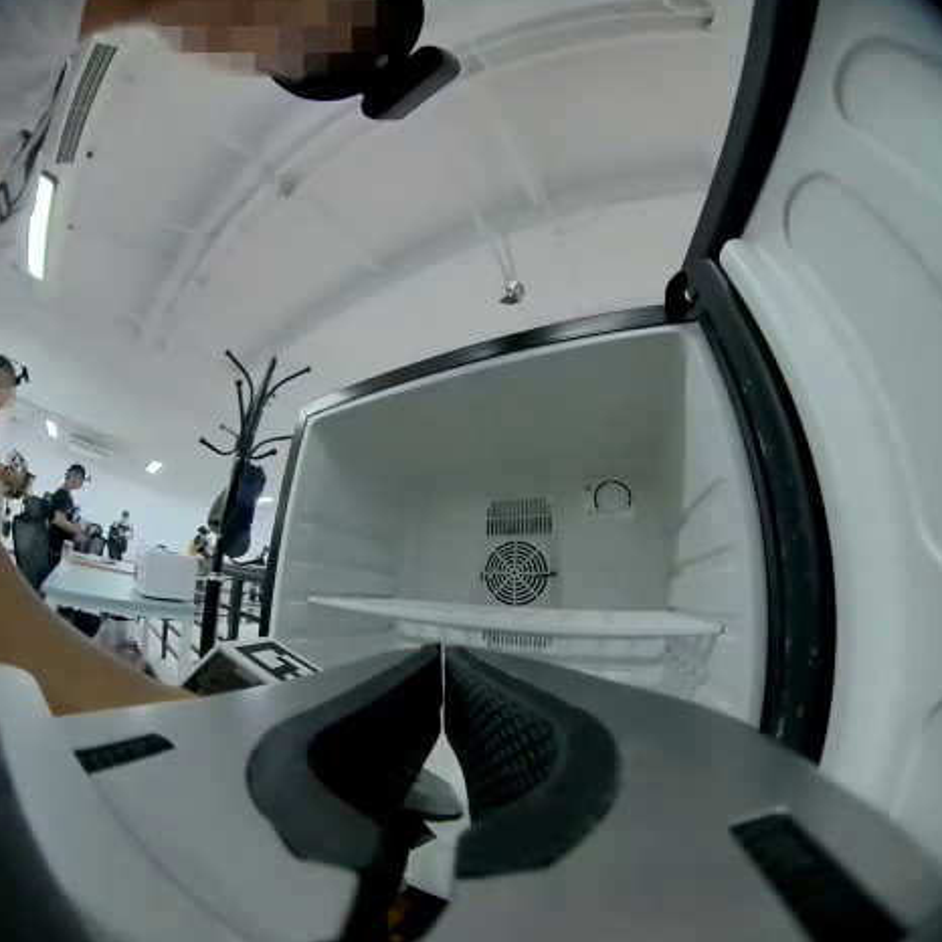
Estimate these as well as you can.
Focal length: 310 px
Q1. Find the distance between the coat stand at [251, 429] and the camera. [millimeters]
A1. 1012 mm

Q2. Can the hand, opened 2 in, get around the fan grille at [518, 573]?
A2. no

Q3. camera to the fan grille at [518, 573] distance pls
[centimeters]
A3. 39.1 cm

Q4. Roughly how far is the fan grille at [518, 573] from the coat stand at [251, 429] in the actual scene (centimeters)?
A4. 107.1 cm

